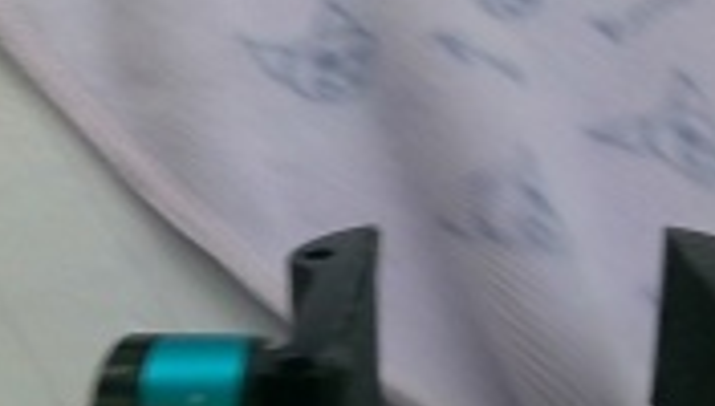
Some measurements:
<question>Find out if the point at (257,403) is farther than 10 cm from the camera</question>
<answer>no</answer>
<question>What depth does the camera see the point at (176,274) at? Answer in a sentence.</question>
<answer>It's roughly 14.1 cm from the lens.</answer>
<question>is the camera less than 40 cm away from the point at (554,14)</question>
<answer>yes</answer>
